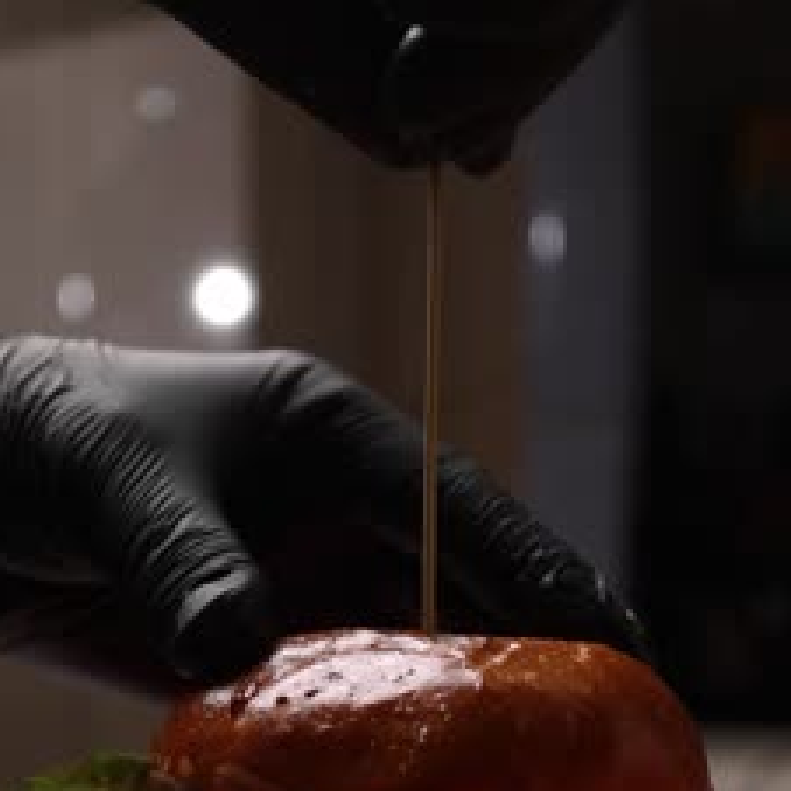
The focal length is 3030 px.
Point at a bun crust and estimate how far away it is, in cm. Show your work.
Position in the image: (449, 743)
Opposite edges: (162, 729), (701, 757)
Span in the image = √((701 − 162)² + (757 − 729)²) = 540 px
Physical span ≈ 10.6 cm
Depth = focal length × physical span / span in the image = 3030 × 10.6 / 540 = 59.5 cm
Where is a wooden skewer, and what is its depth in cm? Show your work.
Position in the image: (432, 400)
Opposite edges: (432, 635), (435, 166)
Span in the image = √((435 − 432)² + (635 − 166)²) = 469 px
Physical span ≈ 10.0 cm
Depth = focal length × physical span / span in the image = 3030 × 10.0 / 469 = 64.6 cm
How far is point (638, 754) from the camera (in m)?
0.60
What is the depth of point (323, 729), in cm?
59.8
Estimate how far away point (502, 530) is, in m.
0.74
